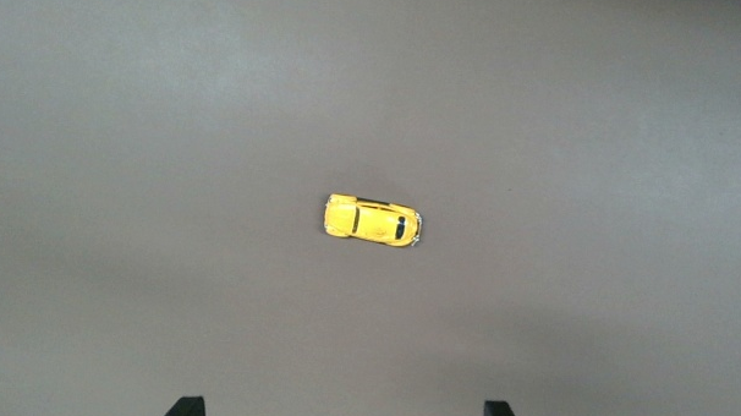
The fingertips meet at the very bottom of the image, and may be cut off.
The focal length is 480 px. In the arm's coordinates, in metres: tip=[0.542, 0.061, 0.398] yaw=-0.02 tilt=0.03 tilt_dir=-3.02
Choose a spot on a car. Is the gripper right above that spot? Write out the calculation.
Car: at (371, 220)
Spot straight below the gripper: (377, 247)
Offset right in the picture ≈ -0.006 m
Offset up in the picture ≈ 0.036 m
Picture right, in the arm's axes = (cos(yaw), sin(yaw)) = (cos(-0.02), sin(-0.02)) = (1.000, -0.020)
Picture up, in the arm's axes = (-sin(yaw), cos(yaw)) = (0.020, 1.000)
Move = offset right * picture right + offset up * picture up = -0.006 * (1.000, -0.020) + 0.036 * (0.020, 1.000) = (-0.005, 0.036) m
Target = tip + move = (0.542, 0.061) + (-0.005, 0.036) = (0.537, 0.097) m
Distance to move = sqrt((-0.005)^2 + 0.036^2) = 0.036 m
Lined up (within 0.02 m)? 0.036 >= 0.02, so no
